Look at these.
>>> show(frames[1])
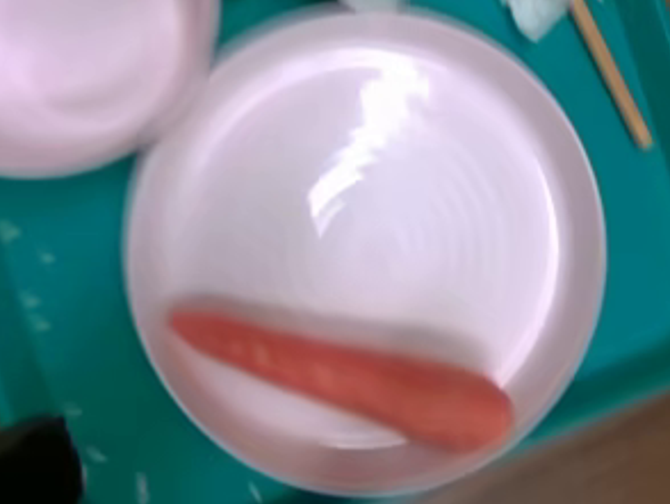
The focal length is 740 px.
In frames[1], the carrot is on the right.
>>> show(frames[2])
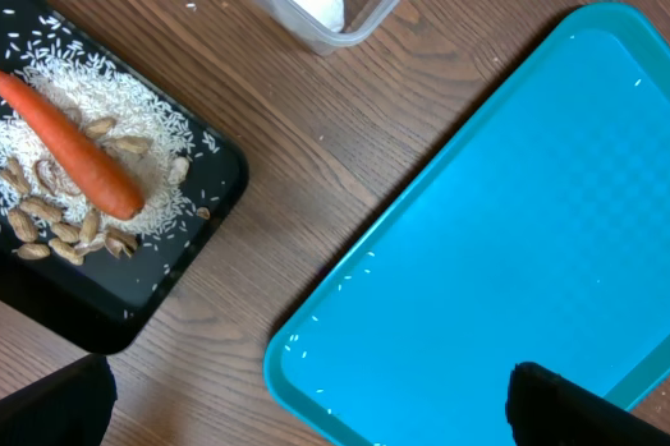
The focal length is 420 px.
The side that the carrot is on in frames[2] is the left.
